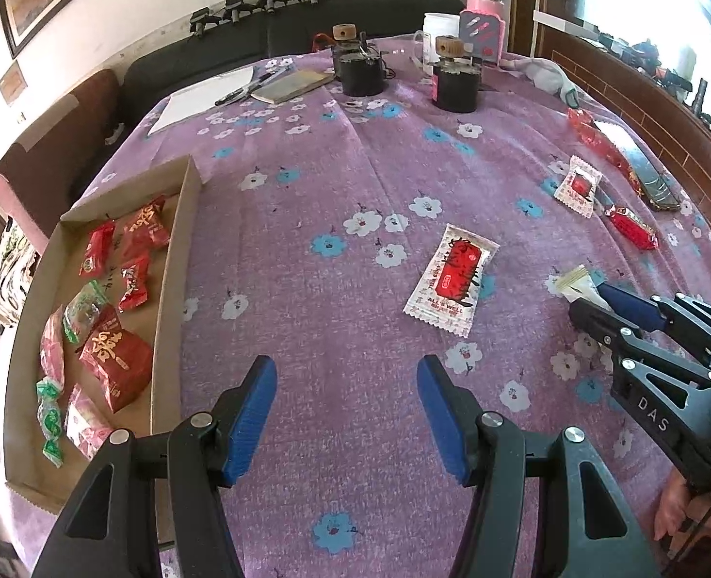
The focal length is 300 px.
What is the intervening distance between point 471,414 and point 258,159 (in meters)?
0.277

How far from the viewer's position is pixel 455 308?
16.1cm

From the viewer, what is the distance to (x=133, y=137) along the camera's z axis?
37.3 cm

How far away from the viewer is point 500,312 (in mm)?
164

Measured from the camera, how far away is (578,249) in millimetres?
182

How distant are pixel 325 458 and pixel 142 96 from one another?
1711 mm

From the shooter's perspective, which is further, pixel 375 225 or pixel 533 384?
pixel 375 225

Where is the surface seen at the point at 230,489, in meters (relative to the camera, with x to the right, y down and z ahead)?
(-0.064, 0.106, 0.121)

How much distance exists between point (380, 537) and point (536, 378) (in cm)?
11.8

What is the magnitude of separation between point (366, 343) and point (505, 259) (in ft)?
0.358

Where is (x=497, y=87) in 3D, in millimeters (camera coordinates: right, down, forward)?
(214, -297, 333)

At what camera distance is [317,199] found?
0.226 metres

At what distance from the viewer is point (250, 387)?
0.301ft

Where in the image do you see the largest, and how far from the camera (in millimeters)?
(114,355), 141 millimeters

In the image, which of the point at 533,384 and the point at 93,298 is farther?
the point at 93,298

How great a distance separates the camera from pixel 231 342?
167 millimetres

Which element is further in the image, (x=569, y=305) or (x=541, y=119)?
(x=541, y=119)

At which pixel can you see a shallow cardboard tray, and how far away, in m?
(169,285), 0.159 m

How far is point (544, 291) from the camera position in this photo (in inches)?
6.63
